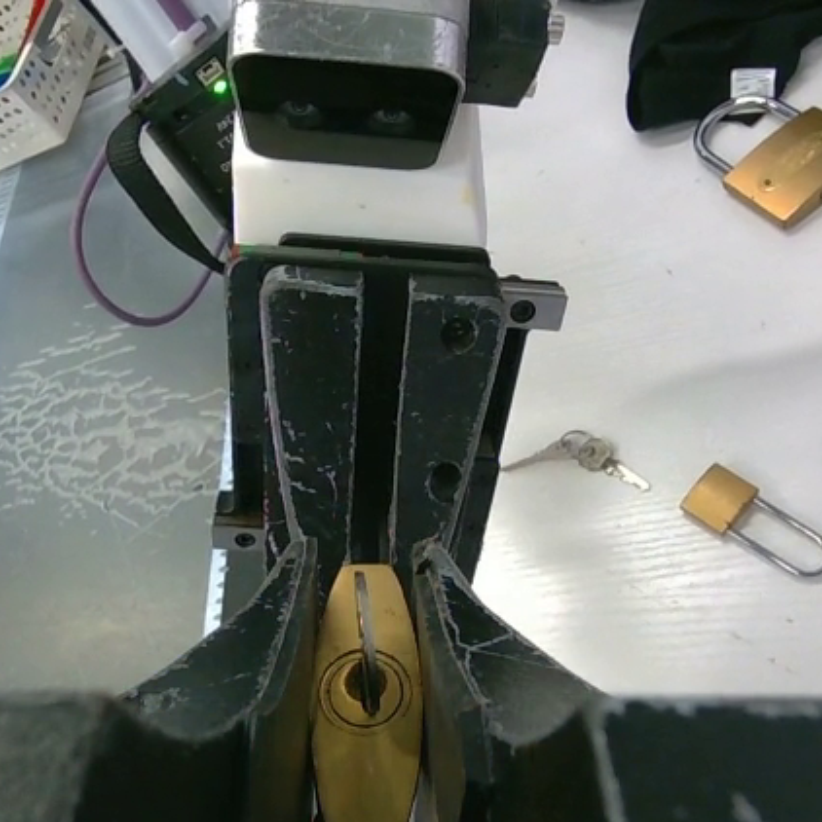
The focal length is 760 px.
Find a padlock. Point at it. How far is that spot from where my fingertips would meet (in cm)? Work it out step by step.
Where the fingertips would meet: pixel (370, 556), depth ≈ 14.9 cm
Padlock: pixel (801, 166), depth ≈ 43.1 cm
Forward = object depth - fingertip depth = 43.1 - 14.9 = 28.2 cm
Right of the fingertips ≈ 24.3 cm
Down from the fingertips ≈ -19.0 cm
Straight-line distance = sqrt(forward^2 + right^2 + down^2) = sqrt(28.2^2 + 24.3^2 + (-19.0)^2) = 41.8 cm
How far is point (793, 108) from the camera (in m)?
0.45
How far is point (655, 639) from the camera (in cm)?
38.2
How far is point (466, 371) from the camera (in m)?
0.16
